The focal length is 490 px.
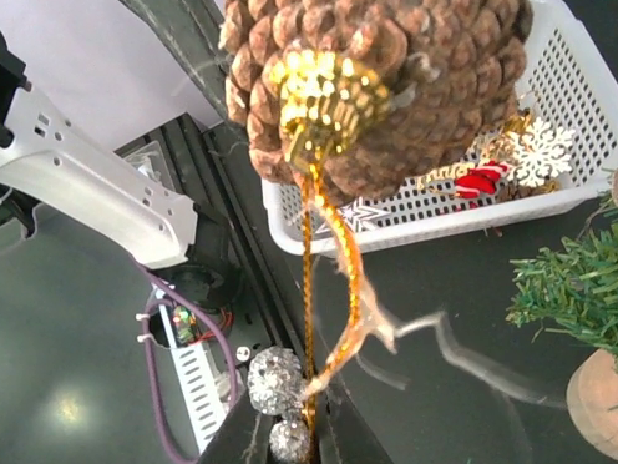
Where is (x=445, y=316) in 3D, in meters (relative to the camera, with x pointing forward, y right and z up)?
(0.520, 0.143, -0.088)

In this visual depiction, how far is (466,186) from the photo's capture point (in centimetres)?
56.1

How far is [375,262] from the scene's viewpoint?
0.566m

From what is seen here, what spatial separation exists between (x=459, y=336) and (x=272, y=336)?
0.200m

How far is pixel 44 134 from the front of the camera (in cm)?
32.3

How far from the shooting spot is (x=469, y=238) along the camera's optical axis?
553 millimetres

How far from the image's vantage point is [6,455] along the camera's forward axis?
563mm

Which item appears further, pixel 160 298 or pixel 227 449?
pixel 160 298

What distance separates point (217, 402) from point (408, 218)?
0.299 m

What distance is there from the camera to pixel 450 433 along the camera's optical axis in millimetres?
468

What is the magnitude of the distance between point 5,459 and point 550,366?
0.621m

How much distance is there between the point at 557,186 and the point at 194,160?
1.542ft

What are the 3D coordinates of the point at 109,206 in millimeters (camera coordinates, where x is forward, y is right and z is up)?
(378, -159, 20)

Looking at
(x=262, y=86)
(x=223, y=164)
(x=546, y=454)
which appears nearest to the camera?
(x=262, y=86)

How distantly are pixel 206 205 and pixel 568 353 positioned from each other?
37.9 cm

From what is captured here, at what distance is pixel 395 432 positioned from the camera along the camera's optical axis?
48.0cm

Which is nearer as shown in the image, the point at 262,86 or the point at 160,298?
the point at 262,86

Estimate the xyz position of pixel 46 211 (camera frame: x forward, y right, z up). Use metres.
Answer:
(0.736, -0.409, 0.032)

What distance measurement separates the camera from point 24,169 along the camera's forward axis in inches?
12.53

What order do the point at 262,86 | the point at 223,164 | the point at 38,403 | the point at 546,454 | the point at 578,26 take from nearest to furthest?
the point at 262,86 → the point at 546,454 → the point at 578,26 → the point at 38,403 → the point at 223,164

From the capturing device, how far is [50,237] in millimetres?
708

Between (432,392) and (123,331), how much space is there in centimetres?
37.5
